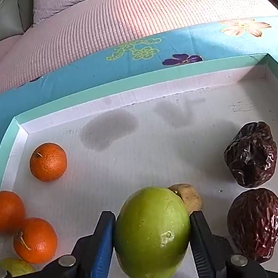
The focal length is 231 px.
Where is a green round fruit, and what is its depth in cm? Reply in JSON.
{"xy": [151, 235], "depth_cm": 10.0}
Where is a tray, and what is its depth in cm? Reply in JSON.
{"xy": [113, 88], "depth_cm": 22.4}
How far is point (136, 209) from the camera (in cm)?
10.8
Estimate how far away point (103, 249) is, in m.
0.092
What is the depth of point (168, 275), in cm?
10.7
